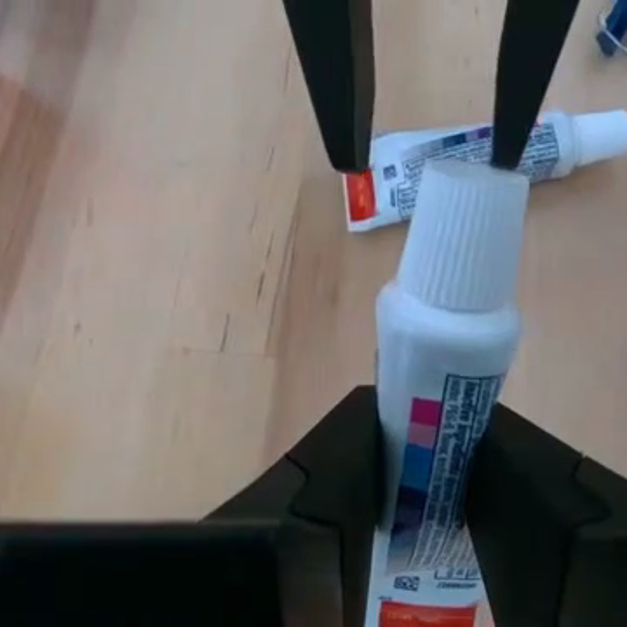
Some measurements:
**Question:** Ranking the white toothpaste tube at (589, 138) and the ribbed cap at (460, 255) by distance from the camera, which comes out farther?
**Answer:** The white toothpaste tube.

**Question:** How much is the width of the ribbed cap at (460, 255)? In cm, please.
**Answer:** 1.5 centimeters.

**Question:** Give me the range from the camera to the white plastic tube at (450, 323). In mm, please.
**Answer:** 79 millimeters.

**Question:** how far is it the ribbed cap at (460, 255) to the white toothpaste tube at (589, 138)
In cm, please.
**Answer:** 13.8 centimeters.

